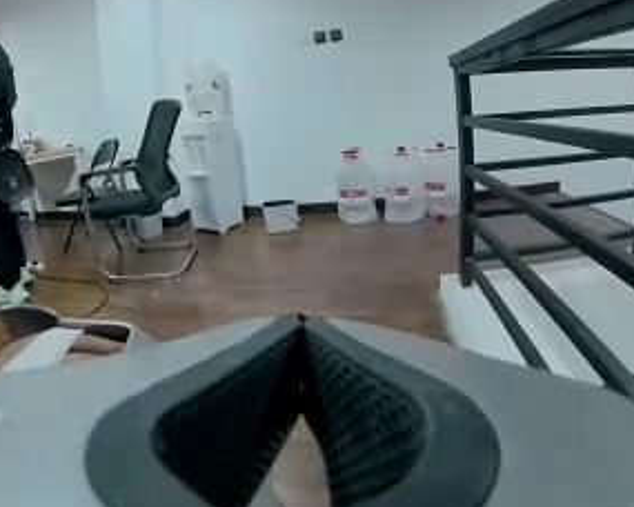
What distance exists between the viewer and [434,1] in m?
1.75

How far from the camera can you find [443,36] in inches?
73.18

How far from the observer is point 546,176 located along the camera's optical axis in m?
2.20

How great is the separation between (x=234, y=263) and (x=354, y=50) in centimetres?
159.2

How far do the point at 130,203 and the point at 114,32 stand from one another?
1.49 metres

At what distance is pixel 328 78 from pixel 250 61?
22.90 inches

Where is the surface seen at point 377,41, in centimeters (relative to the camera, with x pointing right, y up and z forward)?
(42.2, 139.7, 193.0)

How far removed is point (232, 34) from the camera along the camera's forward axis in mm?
1994

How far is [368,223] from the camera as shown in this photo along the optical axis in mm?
2250

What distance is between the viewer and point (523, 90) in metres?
1.91

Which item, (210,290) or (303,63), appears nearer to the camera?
(210,290)

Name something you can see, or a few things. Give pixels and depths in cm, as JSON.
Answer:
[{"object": "office chair", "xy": [139, 176], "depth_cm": 148.8}]

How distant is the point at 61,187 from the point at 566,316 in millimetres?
3654

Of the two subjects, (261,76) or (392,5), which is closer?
(392,5)

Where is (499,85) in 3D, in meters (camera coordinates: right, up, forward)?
(1.260, 1.066, 1.921)

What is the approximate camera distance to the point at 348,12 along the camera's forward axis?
186.0cm

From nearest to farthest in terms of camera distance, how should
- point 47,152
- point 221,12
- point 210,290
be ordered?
point 210,290
point 221,12
point 47,152

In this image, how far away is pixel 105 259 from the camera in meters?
2.00
